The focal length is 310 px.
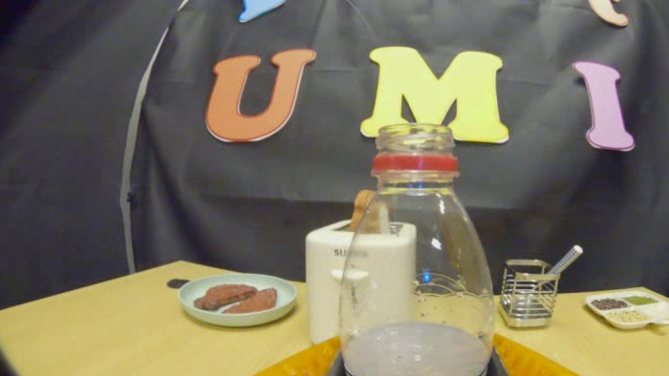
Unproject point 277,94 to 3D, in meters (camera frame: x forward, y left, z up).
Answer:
(0.785, 0.159, 0.281)

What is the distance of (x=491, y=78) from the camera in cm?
64.2

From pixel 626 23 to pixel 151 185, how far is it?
1.639 metres

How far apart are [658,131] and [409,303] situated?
0.943 m

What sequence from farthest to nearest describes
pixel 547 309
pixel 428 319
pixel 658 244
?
pixel 658 244, pixel 547 309, pixel 428 319

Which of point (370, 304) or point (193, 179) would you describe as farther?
point (193, 179)

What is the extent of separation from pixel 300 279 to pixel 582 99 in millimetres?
849

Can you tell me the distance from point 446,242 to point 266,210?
675 millimetres

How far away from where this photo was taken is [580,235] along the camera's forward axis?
1.747ft

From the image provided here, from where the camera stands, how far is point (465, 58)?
66.8cm

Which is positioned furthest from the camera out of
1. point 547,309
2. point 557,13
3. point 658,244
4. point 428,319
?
point 557,13

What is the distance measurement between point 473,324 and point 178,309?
0.484 meters

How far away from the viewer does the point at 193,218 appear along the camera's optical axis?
80.1 centimetres

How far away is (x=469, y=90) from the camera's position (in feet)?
2.136

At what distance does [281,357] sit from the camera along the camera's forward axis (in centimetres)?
30.7

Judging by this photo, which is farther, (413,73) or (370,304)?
(413,73)

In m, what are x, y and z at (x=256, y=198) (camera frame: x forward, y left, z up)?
(0.748, 0.191, -0.024)

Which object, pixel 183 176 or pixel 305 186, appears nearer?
pixel 305 186

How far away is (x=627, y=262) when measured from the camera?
48.5 centimetres

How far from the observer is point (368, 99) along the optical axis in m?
0.712

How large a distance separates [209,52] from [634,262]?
1417 millimetres

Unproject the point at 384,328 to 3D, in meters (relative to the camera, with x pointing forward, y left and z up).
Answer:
(0.090, -0.014, -0.051)

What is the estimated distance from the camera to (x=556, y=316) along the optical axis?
1.151ft
